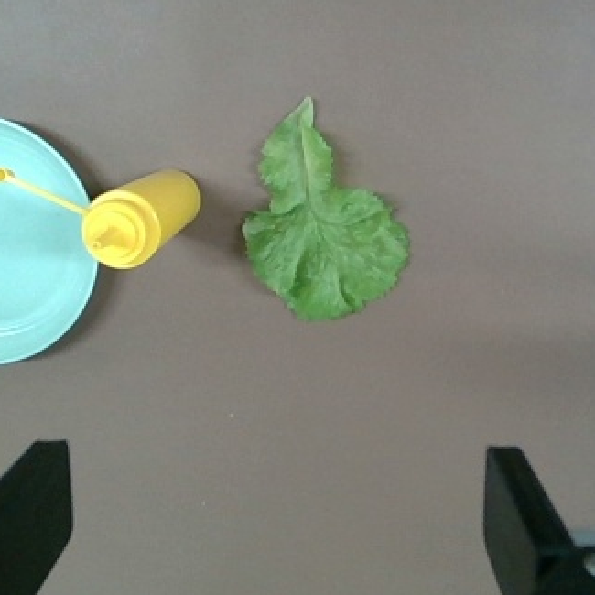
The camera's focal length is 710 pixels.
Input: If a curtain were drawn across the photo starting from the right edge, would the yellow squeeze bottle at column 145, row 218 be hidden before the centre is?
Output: No
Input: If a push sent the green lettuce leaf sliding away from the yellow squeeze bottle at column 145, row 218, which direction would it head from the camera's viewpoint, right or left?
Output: Right
